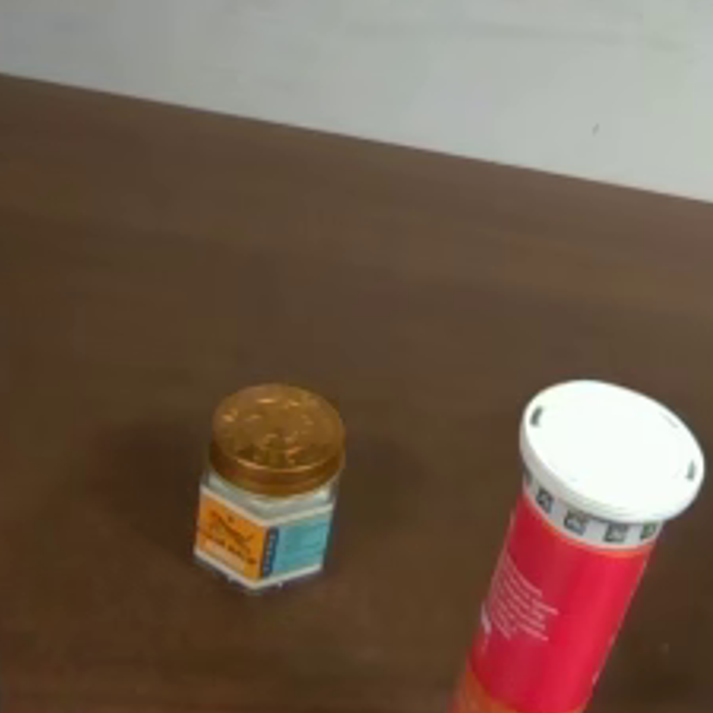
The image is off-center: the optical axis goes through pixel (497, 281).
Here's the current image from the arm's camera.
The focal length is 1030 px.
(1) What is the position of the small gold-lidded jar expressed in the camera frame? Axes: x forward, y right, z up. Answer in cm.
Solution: (30.0, -6.3, -4.2)
